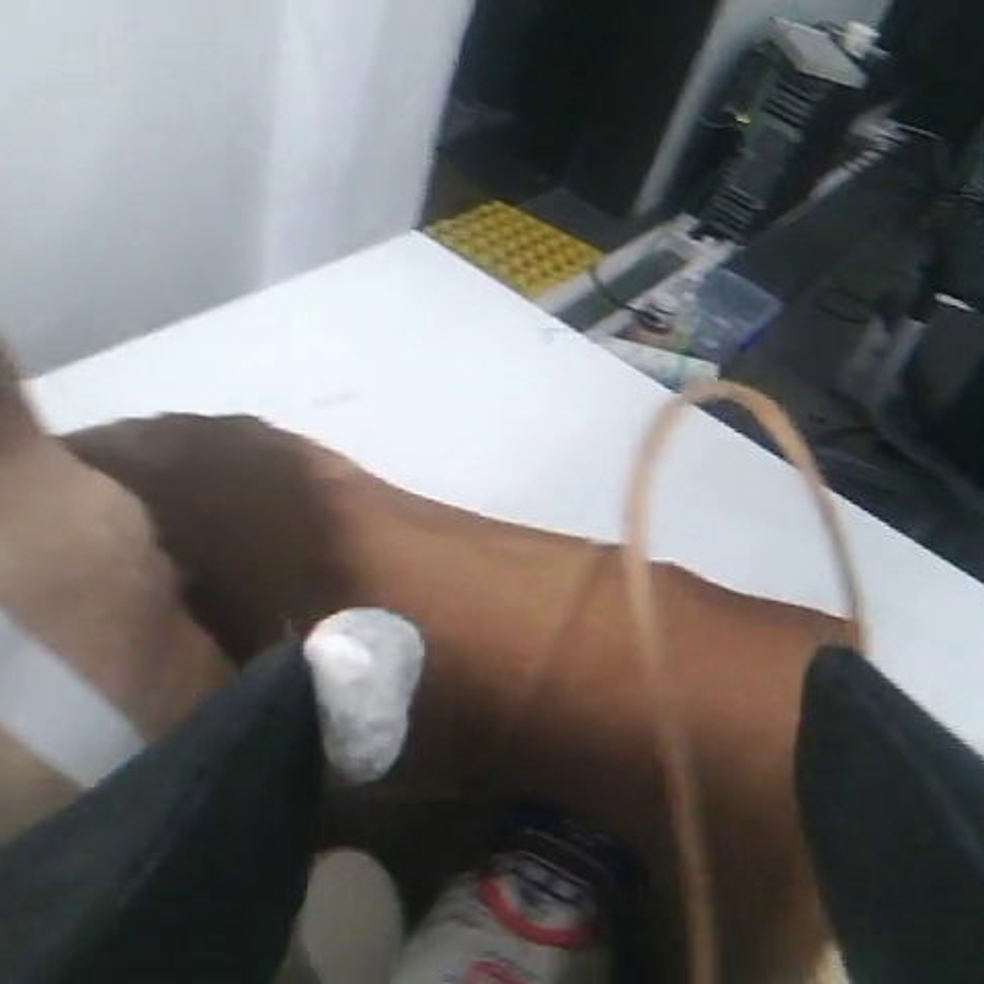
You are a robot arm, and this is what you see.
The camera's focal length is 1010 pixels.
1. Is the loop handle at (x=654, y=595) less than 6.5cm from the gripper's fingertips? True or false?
False.
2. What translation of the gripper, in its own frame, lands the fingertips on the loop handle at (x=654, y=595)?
Right by 2.4cm, down by 4.9cm, forward by 11.8cm.
